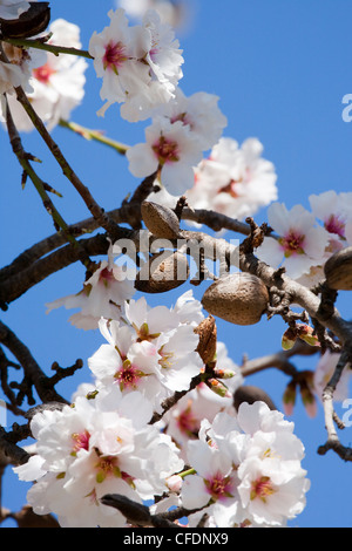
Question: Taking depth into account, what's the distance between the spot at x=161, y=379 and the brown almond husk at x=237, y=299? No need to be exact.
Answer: The distance of the spot at x=161, y=379 from the brown almond husk at x=237, y=299 is about 7 cm.

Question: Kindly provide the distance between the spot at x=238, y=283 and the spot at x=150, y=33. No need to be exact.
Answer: The direct distance between the spot at x=238, y=283 and the spot at x=150, y=33 works out to 19 cm.

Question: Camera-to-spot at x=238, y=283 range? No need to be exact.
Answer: The image puts the spot at x=238, y=283 at a depth of 58 cm.

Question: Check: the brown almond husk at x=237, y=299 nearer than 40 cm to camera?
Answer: Nope

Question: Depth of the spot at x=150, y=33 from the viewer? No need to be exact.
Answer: The spot at x=150, y=33 has a depth from the camera of 68 cm.

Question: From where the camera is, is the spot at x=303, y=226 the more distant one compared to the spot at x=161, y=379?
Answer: Yep

